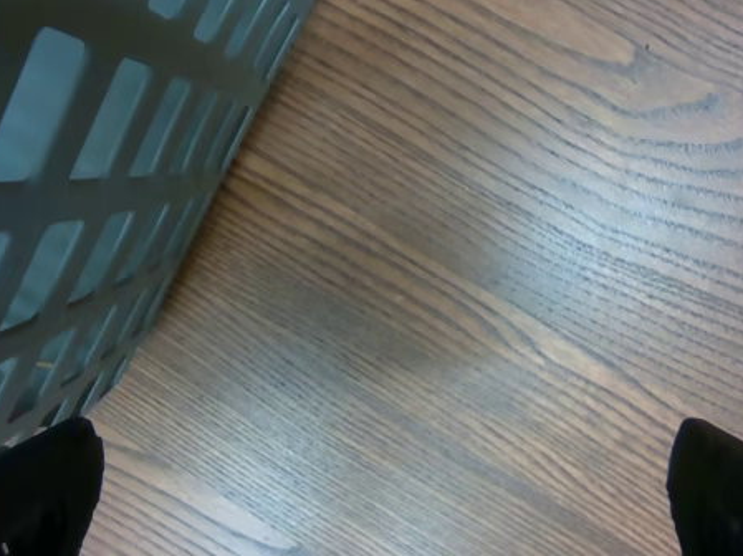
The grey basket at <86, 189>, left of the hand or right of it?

Left

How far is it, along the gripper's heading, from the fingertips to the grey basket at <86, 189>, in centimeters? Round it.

4 centimeters

